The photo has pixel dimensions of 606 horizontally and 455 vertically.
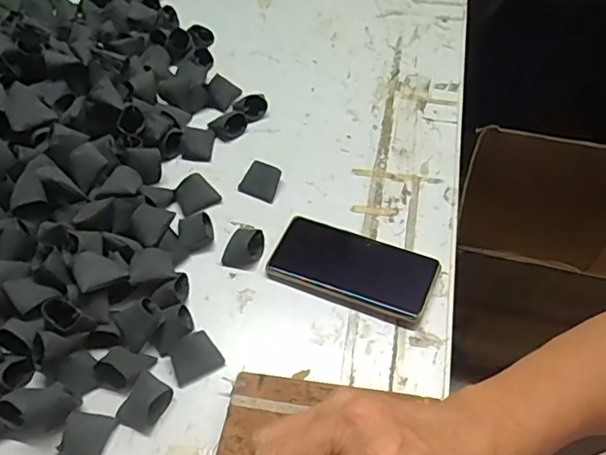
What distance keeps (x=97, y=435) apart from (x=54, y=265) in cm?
16.0

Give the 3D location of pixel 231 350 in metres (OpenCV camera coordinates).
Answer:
(-0.064, 0.115, 0.505)

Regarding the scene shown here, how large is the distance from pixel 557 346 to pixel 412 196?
316 mm

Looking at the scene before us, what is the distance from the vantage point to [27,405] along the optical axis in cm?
44.8

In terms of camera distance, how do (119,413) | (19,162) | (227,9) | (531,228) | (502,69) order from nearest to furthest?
(119,413) < (19,162) < (227,9) < (502,69) < (531,228)

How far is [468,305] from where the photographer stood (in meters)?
1.036

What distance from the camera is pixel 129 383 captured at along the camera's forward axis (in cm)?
48.1

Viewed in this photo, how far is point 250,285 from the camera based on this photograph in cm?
54.5

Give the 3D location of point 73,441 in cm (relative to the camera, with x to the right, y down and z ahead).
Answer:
(-18.4, 17.5, 45.0)

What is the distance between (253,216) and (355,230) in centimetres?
11.2

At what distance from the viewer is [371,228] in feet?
1.892

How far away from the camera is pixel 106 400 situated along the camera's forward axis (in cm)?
48.0

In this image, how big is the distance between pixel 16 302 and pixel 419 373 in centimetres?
36.4

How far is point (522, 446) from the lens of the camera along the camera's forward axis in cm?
23.7

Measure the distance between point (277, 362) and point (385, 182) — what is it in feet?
0.795

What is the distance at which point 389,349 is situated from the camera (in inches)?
19.32

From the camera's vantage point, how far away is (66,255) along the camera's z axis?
52.5 centimetres

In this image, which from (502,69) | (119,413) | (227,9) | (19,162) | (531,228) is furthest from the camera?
(531,228)

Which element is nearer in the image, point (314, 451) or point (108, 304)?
point (314, 451)

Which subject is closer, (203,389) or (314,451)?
(314,451)

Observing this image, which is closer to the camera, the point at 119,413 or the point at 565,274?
the point at 119,413

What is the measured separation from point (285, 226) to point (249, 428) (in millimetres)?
211

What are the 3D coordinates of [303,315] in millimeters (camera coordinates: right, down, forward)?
(2, 85, 520)
